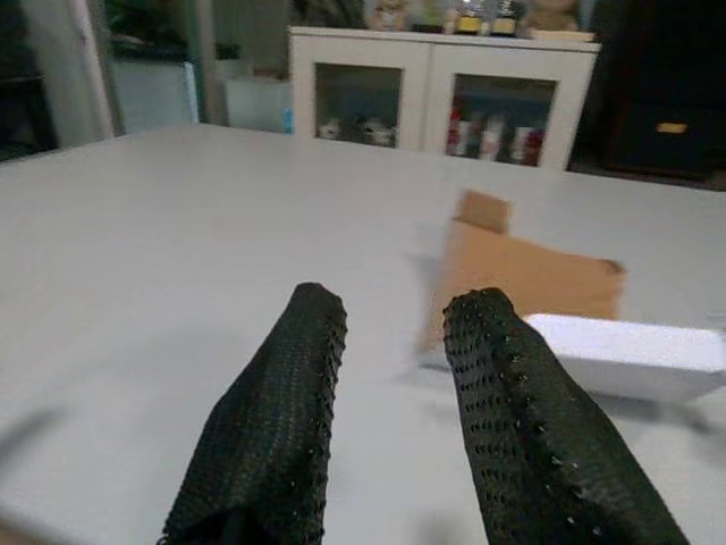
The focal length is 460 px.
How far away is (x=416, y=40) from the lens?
1047 millimetres

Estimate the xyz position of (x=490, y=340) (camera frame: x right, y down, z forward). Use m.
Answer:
(0.022, 0.013, 0.078)

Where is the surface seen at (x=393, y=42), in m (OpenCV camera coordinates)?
(0.071, -0.512, 1.064)

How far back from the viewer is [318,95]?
1.201 meters

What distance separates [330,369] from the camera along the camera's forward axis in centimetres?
7.5

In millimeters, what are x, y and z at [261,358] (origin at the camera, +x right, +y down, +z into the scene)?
(-16, 15, 71)

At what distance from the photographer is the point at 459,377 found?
0.095 metres

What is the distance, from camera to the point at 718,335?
0.210 metres

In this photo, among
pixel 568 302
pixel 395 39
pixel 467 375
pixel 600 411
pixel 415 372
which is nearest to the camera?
pixel 600 411

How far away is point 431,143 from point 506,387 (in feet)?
3.720

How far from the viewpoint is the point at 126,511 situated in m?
0.185

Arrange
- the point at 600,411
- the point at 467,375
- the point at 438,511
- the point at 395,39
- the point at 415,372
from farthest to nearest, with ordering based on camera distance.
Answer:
the point at 395,39
the point at 415,372
the point at 438,511
the point at 467,375
the point at 600,411

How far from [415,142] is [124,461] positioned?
41.68 inches

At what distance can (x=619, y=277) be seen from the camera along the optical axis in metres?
0.360

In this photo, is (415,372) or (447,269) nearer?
(415,372)

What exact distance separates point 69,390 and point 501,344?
0.250 meters

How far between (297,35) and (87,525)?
1.154 meters

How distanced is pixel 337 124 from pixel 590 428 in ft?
4.068

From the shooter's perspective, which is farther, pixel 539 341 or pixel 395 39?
pixel 395 39

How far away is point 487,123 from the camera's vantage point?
1124mm

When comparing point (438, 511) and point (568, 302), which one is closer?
point (438, 511)

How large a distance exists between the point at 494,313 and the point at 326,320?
0.030m

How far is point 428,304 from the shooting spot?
1.086ft
